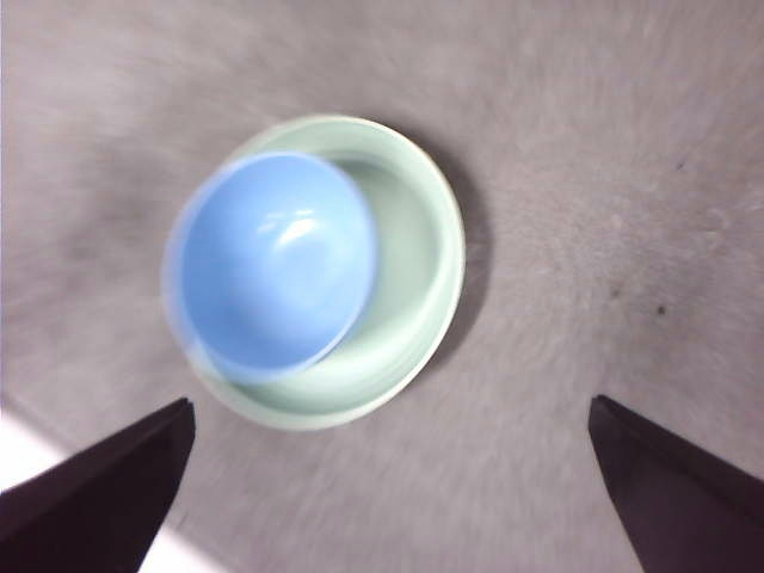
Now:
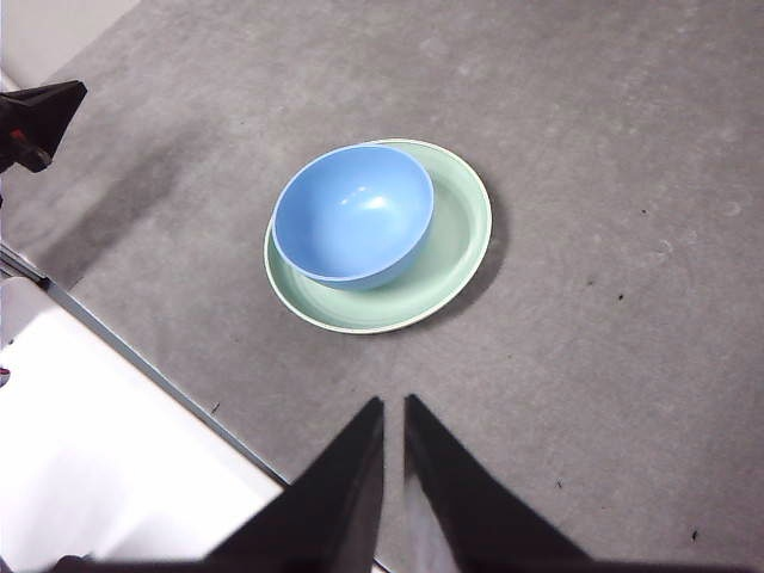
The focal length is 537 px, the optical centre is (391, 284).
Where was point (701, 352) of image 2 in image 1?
out of view
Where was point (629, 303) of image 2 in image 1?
[675, 319]
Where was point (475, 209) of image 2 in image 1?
[438, 208]
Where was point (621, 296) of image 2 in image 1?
[661, 309]
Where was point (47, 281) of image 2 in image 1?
out of view
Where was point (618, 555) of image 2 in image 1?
out of view
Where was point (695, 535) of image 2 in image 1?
out of view
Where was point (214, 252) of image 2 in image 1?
[130, 313]
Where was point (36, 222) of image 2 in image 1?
out of view
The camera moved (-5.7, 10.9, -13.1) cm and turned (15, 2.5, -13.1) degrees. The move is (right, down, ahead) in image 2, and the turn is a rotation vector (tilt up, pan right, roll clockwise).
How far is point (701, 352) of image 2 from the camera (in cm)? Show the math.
In image 1: out of view, so can't triangulate
Depth ~ 37.7 cm
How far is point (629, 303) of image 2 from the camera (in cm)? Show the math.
In image 1: (675, 319)
Lens distortion: small
With the camera's turn undone = (675, 319) rotated by (-15, -2.5, 13.1) degrees = (632, 528)
Parallax in y = 528 - 303 = 225 px
Pixels from centre = 528 - 284 = 244 px
Depth = (focal length * move down - pixels from centre * move ahead) / parallax = (537 * 10.9 - 244 * (-13.1)) / 225 = (5853.3 - (-3196.4)) / 225 = 9049.7 / 225 = 40.2 cm
